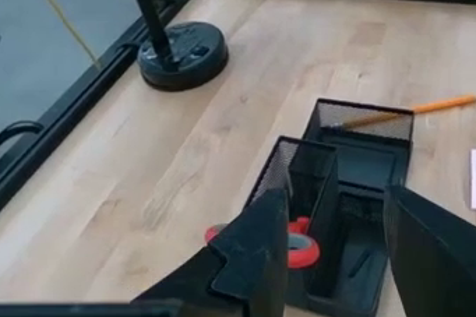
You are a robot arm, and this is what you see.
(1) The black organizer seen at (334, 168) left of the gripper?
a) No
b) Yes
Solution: a
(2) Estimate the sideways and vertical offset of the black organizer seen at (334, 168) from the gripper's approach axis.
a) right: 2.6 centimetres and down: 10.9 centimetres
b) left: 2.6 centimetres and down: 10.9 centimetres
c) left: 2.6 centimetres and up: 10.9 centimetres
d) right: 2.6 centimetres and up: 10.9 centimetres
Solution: a
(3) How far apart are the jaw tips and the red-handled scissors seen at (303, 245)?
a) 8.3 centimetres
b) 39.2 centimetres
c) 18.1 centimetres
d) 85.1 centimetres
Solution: c
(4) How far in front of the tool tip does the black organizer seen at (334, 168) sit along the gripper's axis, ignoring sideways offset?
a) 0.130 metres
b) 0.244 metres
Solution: b
